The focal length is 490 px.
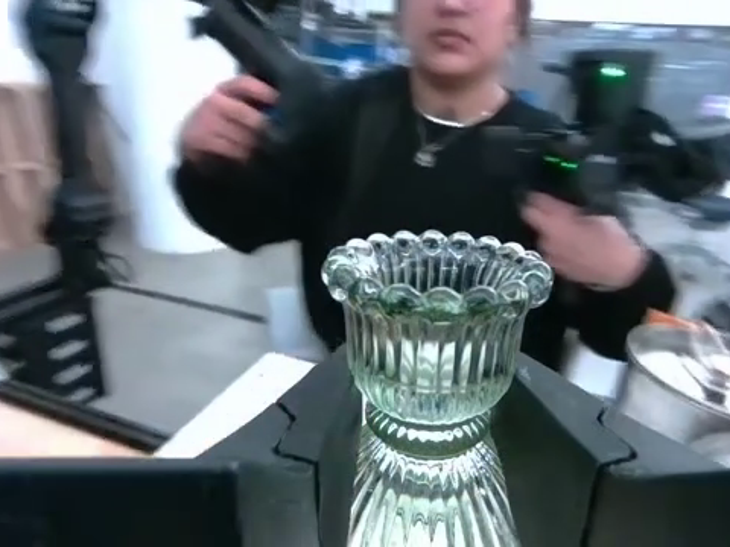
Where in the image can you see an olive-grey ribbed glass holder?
[435,357]

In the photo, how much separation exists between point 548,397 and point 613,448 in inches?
0.62

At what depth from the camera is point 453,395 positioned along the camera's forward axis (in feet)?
0.278

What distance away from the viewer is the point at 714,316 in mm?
513

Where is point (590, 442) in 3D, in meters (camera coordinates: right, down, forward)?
(0.029, 0.022, 0.062)

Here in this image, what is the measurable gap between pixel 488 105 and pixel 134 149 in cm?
337.7

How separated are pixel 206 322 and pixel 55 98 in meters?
2.004

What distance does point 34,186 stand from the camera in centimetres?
345.8

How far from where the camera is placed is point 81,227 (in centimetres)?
76.3

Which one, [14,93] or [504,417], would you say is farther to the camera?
[14,93]

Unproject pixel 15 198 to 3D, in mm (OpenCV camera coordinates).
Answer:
(-2357, -508, 3362)

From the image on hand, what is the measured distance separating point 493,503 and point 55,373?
83.2 cm

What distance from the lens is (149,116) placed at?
3.327 m

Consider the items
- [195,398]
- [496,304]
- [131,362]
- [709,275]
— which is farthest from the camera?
[709,275]

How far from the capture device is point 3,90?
3.208m

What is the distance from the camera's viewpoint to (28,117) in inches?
132.89

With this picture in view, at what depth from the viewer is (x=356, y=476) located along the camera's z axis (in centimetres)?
9.7

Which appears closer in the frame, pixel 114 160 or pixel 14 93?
pixel 14 93
